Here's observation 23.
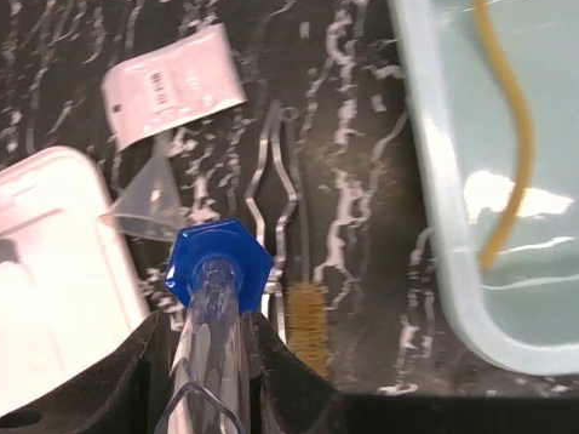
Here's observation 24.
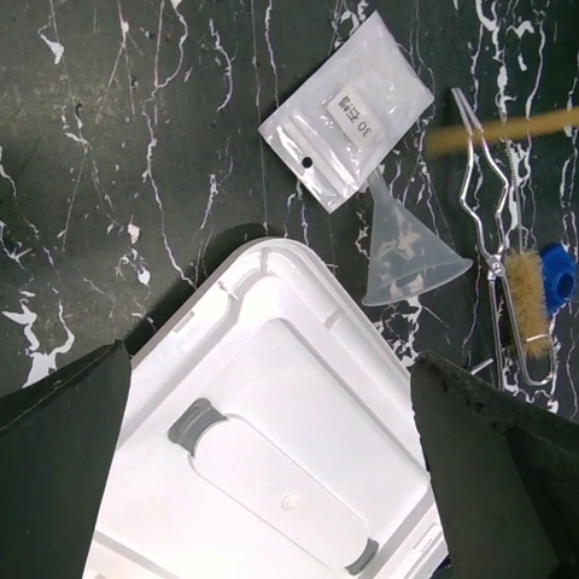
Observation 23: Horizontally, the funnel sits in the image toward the left.
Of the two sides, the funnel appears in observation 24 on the right.
